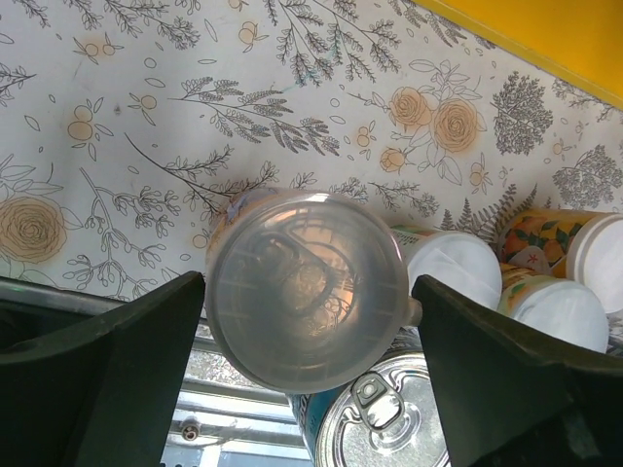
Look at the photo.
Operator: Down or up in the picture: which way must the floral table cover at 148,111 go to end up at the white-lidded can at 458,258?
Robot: down
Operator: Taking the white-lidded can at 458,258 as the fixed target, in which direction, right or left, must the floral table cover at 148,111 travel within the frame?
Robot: right
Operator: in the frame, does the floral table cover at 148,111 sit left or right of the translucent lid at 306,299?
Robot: left
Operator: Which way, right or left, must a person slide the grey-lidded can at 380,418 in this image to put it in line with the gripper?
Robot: left
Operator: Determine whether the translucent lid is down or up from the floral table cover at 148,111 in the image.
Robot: down
